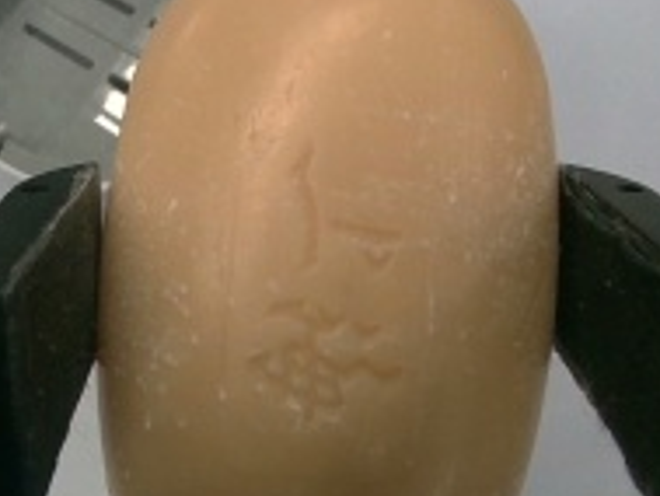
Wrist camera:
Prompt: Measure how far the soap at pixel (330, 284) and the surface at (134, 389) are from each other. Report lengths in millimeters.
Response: In the real scene, the soap at pixel (330, 284) and the surface at (134, 389) are separated by 26 millimeters, point to point.

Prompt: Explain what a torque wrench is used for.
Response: A torque wrench is used to tighten bolts or nuts to a set torque.

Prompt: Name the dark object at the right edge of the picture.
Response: A gripper jaw

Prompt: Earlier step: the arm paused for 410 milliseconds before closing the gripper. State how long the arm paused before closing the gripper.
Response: The arm paused for 410 milliseconds.

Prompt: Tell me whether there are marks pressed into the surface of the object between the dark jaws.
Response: Yes, there are faint marks pressed into its surface.

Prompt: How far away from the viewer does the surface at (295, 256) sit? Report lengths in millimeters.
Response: The surface at (295, 256) sits 79 millimeters from the camera.

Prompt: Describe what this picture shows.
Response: A smooth, rounded tan object that looks like a bar of soap, with a faint embossed design and small pale specks, is between two dark gripper jaws.

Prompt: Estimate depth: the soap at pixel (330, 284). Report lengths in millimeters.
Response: Seen from the camera, the soap at pixel (330, 284) lies at a depth of 79 millimeters.

